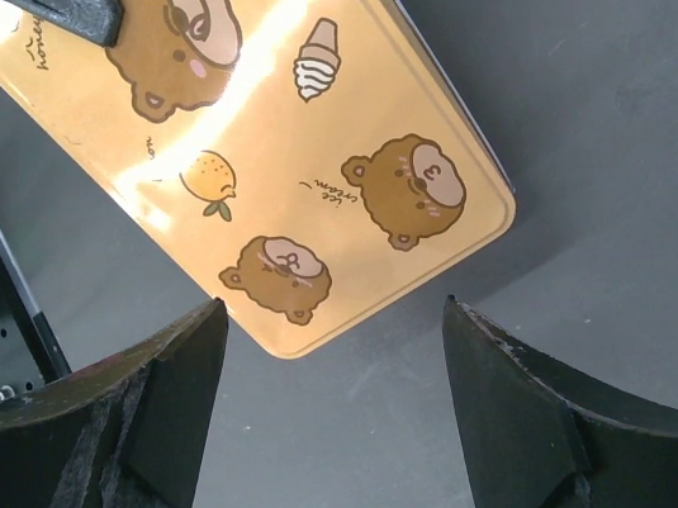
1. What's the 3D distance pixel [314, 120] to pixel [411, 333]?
Estimated: 117 mm.
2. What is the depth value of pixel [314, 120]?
Approximately 158 mm.
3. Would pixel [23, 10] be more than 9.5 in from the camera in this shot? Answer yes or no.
No.
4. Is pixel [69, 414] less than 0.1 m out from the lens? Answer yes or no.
Yes.
